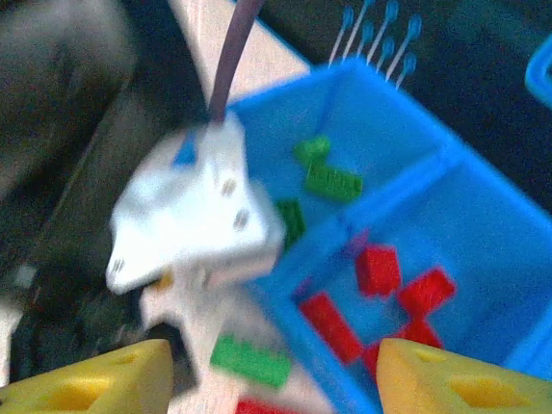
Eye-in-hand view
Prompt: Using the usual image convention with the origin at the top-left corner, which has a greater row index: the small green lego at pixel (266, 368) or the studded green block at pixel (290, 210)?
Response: the small green lego

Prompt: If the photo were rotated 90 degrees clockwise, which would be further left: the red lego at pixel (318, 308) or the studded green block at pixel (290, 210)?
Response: the red lego

